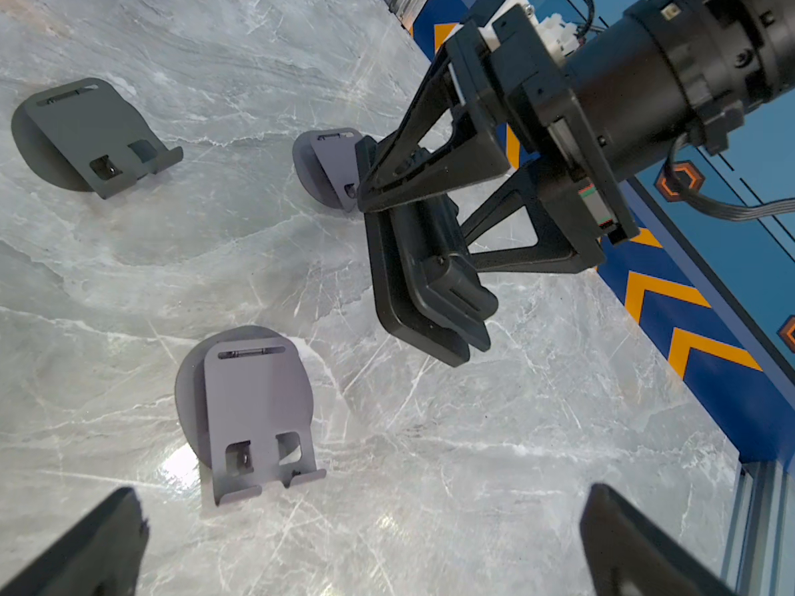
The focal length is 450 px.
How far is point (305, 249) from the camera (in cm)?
34.8
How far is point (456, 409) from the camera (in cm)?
34.4
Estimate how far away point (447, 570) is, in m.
0.284
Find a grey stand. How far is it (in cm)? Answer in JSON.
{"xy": [243, 389], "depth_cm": 26.0}
